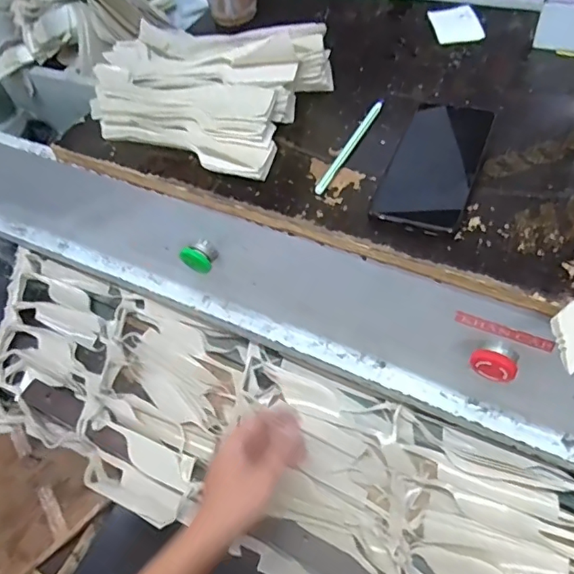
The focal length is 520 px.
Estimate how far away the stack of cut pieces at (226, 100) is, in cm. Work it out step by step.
Endpoints: (95, 86), (333, 89)
True size ≈ 25.3 cm
Apparent size = √((333 - 95)² + (89 - 86)²) = 238 px
Distance from the camera = focal length · true size / apparent size = 520 · 25.3 / 238 = 55.3 cm
